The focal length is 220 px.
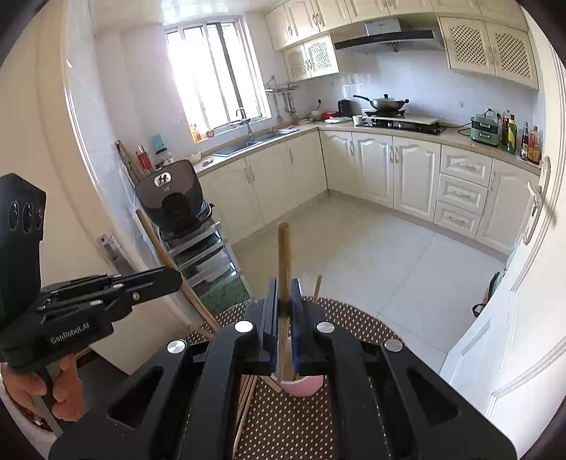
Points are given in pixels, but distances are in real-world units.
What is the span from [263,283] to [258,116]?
1814 millimetres

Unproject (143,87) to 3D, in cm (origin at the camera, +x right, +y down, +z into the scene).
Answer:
(-122.0, -125.3, 130.4)

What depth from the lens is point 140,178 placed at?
1250 millimetres

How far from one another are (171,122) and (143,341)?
182.8cm

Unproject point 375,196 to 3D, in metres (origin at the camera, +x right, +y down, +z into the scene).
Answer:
(0.847, -0.309, 1.864)

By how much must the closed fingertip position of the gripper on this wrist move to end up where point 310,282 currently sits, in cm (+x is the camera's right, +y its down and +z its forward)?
(18.0, 30.7, 128.5)

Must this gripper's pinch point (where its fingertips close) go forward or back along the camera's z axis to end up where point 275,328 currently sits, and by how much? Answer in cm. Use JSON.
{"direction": "back", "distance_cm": 5.1}

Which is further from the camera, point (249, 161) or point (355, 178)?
point (355, 178)

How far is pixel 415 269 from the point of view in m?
1.26

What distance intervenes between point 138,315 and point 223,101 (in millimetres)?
2152

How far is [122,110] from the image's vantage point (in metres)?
1.25

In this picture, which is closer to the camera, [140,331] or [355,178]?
[140,331]

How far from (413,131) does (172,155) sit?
201.9cm

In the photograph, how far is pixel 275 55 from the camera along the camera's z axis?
1923mm

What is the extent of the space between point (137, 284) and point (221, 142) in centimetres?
213.7

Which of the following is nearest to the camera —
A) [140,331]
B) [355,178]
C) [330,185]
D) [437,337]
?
[140,331]

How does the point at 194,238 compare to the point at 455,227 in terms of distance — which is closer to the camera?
the point at 194,238

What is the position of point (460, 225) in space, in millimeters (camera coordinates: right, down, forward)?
(1343, -41, 1247)

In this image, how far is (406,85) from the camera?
1405mm

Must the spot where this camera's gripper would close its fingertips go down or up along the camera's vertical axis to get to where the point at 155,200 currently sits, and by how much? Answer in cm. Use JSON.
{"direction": "up", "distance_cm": 15.6}

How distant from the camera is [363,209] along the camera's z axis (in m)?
1.96

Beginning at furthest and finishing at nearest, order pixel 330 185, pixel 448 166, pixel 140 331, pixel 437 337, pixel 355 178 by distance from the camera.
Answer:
pixel 330 185 → pixel 355 178 → pixel 448 166 → pixel 437 337 → pixel 140 331

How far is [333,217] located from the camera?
6.444ft

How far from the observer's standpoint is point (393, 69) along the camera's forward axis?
139.7 centimetres

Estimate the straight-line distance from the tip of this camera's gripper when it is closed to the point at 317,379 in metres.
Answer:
0.25

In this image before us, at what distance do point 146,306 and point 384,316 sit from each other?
3.757ft

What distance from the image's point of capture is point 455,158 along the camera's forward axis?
106.2 centimetres
